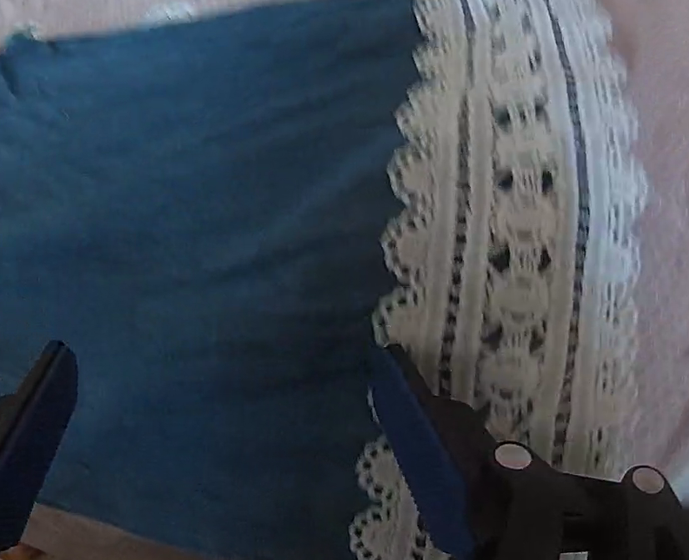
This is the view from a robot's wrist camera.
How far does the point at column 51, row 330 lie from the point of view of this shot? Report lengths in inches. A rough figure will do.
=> Somewhere near 6 in.
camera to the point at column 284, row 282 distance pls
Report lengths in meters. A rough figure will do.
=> I'd say 0.15 m.
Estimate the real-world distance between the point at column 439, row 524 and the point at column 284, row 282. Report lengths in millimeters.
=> Around 87 mm, point to point.
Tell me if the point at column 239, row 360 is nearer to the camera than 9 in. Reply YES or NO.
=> YES.
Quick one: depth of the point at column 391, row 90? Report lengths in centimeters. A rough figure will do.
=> Maybe 16 cm.
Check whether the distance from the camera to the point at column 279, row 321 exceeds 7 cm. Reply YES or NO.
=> YES.
